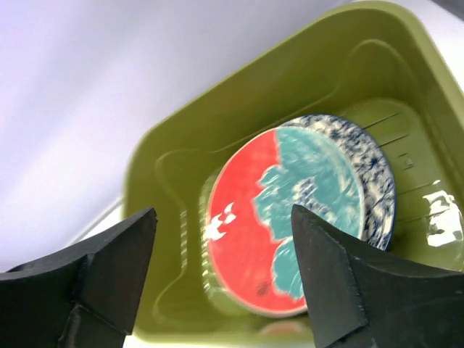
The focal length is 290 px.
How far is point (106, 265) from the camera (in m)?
0.090
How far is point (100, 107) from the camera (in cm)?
51.8
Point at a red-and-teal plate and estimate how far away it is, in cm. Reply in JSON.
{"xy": [283, 225], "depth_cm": 33.4}
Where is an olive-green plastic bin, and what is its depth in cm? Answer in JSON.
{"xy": [167, 182], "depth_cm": 45.2}
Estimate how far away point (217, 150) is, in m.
0.466
